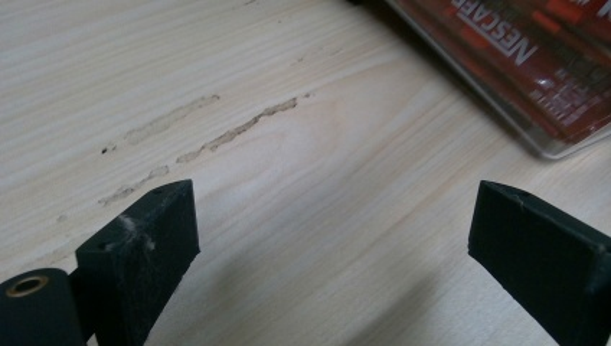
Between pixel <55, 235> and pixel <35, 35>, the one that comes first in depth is pixel <55, 235>.
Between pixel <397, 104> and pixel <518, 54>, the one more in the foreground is pixel <518, 54>.
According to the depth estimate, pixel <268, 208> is 12.2 centimeters from the camera.
